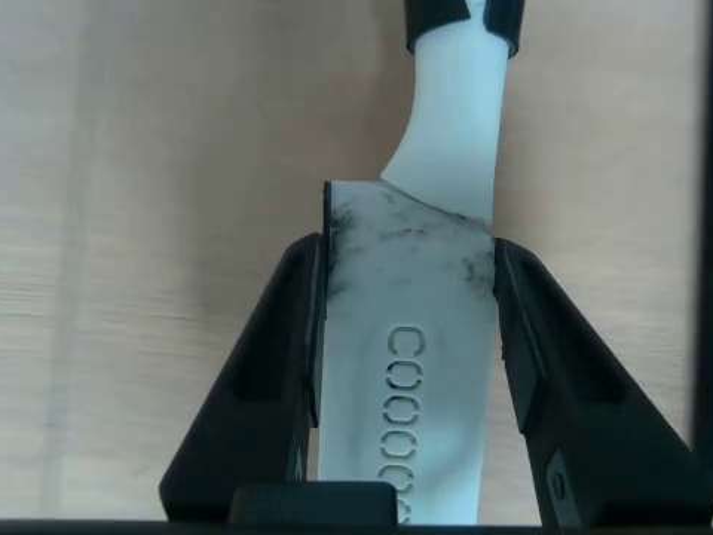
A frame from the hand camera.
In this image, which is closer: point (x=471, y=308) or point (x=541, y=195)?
Point (x=471, y=308)
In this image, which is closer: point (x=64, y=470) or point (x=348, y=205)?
Point (x=348, y=205)
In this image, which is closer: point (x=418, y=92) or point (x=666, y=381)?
Point (x=418, y=92)
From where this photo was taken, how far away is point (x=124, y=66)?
Approx. 16.7 centimeters
